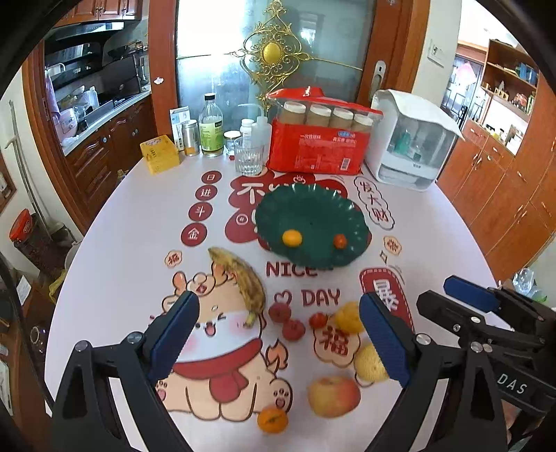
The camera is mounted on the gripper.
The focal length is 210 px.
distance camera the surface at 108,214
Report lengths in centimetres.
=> 43
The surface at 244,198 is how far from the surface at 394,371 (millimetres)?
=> 476
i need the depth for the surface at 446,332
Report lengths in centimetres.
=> 31
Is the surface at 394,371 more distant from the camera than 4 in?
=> nope
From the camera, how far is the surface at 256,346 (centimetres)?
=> 29
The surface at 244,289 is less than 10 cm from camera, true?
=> nope
